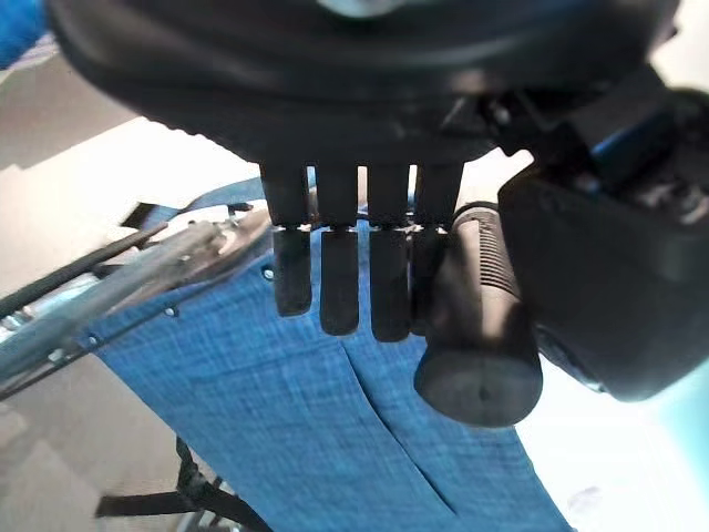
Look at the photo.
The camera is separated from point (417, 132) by 6.2 centimeters.
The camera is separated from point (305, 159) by 7.3 centimeters.
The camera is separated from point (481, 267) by 8.9 centimeters.
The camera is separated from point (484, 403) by 7.4 centimeters.
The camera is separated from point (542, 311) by 6.5 centimeters.
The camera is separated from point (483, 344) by 6.6 centimeters.
